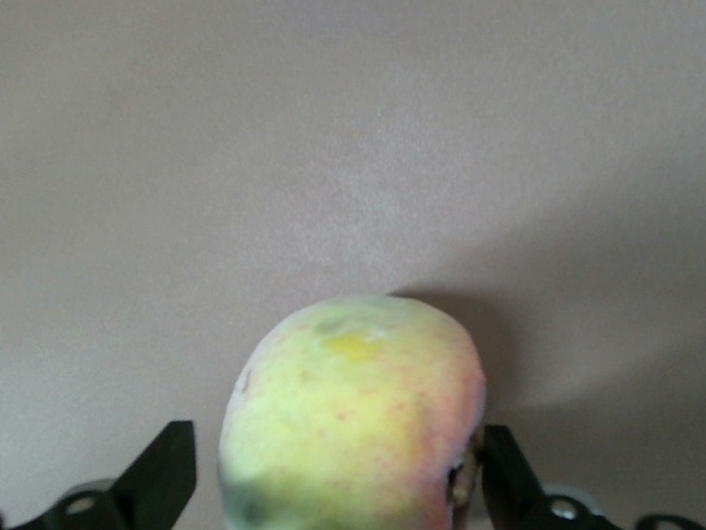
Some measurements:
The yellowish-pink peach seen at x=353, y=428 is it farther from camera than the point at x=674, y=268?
No.
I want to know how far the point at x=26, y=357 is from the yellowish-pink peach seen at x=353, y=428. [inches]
7.0
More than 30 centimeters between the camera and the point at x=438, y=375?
No.
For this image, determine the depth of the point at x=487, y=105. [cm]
15.9
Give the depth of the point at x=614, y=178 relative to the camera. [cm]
14.9
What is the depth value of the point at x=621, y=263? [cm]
14.9
